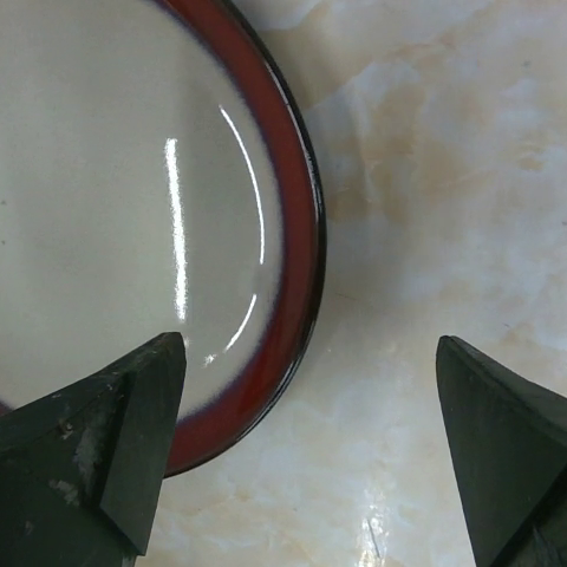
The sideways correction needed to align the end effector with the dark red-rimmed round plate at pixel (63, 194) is 9.3cm to the left.
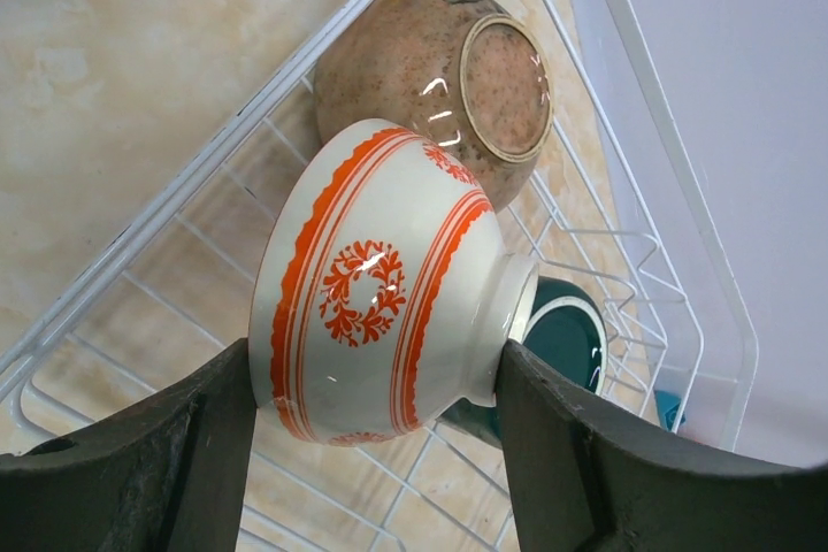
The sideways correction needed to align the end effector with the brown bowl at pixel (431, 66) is 2.0cm to the right.
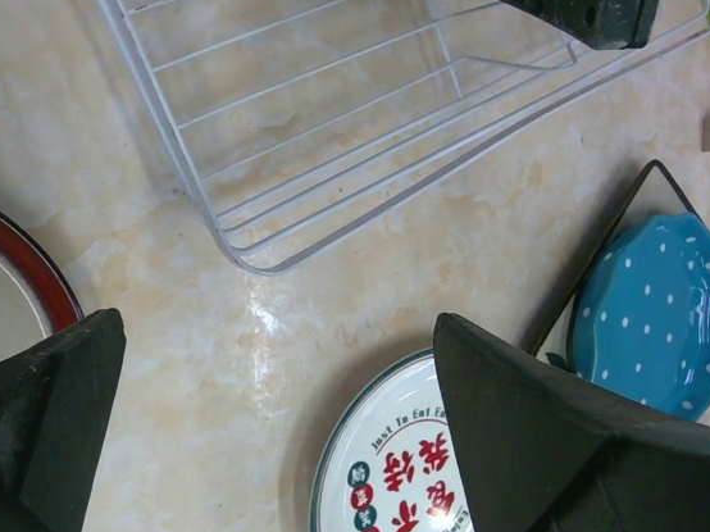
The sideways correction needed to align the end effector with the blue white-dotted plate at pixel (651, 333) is 31.2cm to the right.
